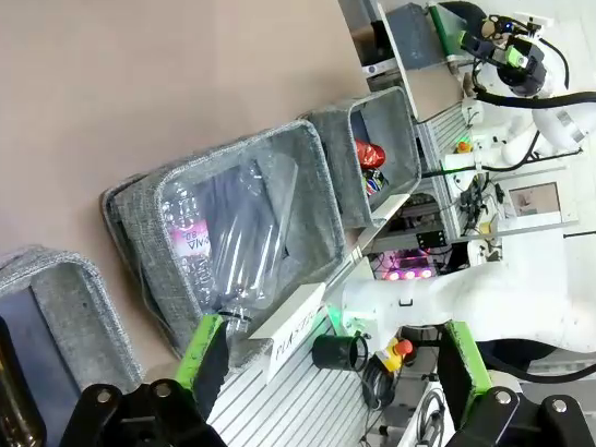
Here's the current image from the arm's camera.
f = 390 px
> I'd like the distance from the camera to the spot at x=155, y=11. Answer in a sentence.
Seen from the camera, the spot at x=155, y=11 lies at a depth of 46.7 centimeters.
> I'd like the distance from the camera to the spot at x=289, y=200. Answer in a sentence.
Seen from the camera, the spot at x=289, y=200 lies at a depth of 59.2 centimeters.
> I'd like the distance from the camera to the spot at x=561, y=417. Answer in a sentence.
Seen from the camera, the spot at x=561, y=417 lies at a depth of 7.6 centimeters.
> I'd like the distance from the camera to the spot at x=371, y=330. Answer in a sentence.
Seen from the camera, the spot at x=371, y=330 lies at a depth of 88.7 centimeters.
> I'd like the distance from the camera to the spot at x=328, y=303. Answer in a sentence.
Seen from the camera, the spot at x=328, y=303 lies at a depth of 89.4 centimeters.
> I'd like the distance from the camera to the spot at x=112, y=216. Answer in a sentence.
Seen from the camera, the spot at x=112, y=216 lies at a depth of 38.0 centimeters.
